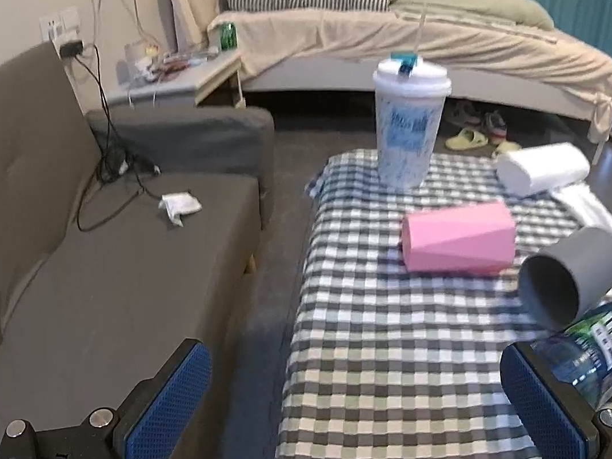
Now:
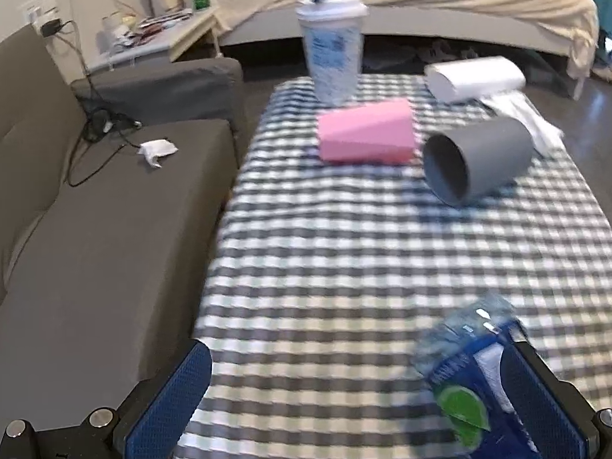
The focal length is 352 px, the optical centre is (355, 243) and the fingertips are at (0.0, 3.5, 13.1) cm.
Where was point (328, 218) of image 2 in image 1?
[427, 348]
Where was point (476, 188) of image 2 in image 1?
[579, 316]
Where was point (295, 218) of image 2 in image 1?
[388, 346]
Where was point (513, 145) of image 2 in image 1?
[610, 263]
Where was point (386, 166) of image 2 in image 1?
[477, 278]
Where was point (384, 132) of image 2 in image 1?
[483, 245]
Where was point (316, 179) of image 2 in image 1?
[404, 294]
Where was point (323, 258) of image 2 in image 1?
[426, 397]
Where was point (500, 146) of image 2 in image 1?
[600, 266]
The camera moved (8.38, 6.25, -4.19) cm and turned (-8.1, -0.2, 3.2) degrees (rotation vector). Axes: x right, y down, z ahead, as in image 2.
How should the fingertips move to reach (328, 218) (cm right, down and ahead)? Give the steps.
In image 1: (427, 348)
Lens distortion: small
Corrected for the turn = (427, 348) rotated by (8.1, 0.2, -3.2) degrees = (430, 292)
Disparity in x = 430 − 328 = 102 px
Pixels from centre = 430 − 355 = 75 px
Depth = (focal length × move right − pixels from centre × move ahead) ÷ disparity = (352 × 8.38 − 75 × (-4.19)) ÷ 102 = (2949.76 − (-314.25)) ÷ 102 = 3264.01 ÷ 102 = 32.0 cm
Right of the camera = (x − centre x) × depth ÷ focal length = (328 − 355) × 32.0 ÷ 352 = -2.5 cm
Down from the camera = (y − centre y) × depth ÷ focal length = (218 − 243) × 32.0 ÷ 352 = -2.3 cm
Offset = (right, down, depth) − fingertips = (-2.5, -2.3, 32.0) − (0.0, 3.5, 13.1) = (-2.5, -5.8, 18.9) cm
Would closing now pinch that exact spot? no
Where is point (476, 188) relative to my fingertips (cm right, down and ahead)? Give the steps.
In image 1: (579, 316)
Lens distortion: too large to triangulate
Estimated depth ≈ 29.1 cm
Right of the camera ≈ 10.5 cm
Down from the camera ≈ -4.7 cm
Offset = (right, down, depth) − fingertips = (10.5, -4.7, 29.1) − (0.0, 3.5, 13.1) = (10.5, -8.2, 16.0) cm
Would closing now pinch that exact spot? no
